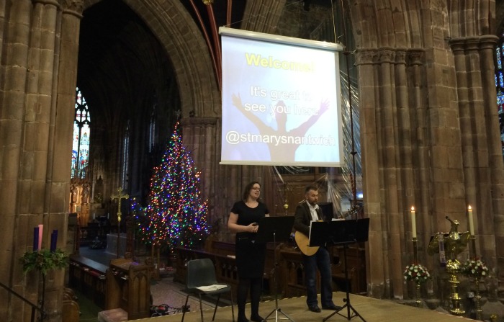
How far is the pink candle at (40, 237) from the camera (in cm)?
435.9
